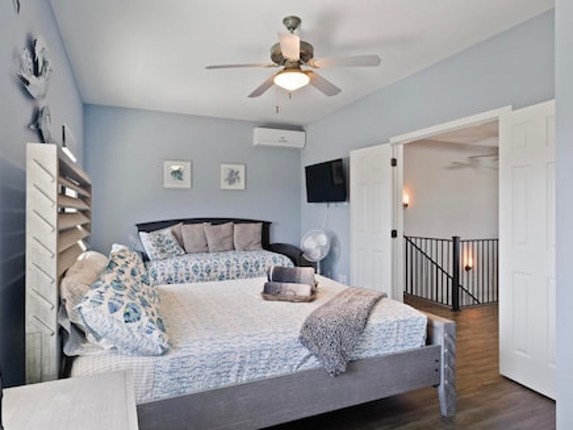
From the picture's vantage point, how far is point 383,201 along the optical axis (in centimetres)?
404

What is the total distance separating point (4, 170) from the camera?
1.43m

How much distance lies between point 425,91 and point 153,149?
11.6ft

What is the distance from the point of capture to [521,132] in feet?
8.94

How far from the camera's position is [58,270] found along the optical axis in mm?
1569

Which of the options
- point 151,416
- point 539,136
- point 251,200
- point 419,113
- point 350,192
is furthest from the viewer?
point 251,200

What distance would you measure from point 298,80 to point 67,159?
1.71 metres

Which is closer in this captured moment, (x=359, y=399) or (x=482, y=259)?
(x=359, y=399)

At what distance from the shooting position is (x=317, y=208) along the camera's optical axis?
5.49m

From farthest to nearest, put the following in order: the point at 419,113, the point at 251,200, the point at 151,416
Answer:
the point at 251,200 > the point at 419,113 > the point at 151,416

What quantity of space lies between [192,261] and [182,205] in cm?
100

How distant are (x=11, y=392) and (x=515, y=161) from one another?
3206mm

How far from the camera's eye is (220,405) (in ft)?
5.45

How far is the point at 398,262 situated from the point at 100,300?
3.20m

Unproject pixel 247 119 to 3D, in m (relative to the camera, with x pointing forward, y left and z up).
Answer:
(5.44, 0.60, 1.47)

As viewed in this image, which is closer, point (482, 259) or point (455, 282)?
point (455, 282)

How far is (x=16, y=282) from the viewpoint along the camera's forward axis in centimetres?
164

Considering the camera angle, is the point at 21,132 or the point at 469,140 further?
the point at 469,140

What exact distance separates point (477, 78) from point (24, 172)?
332cm

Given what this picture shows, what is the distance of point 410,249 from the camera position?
6162 mm

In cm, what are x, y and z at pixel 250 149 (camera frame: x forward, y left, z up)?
(556, 57, 103)

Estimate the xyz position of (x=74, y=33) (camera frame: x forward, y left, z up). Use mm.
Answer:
(2747, 1678, 1433)

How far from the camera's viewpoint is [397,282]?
3.99m
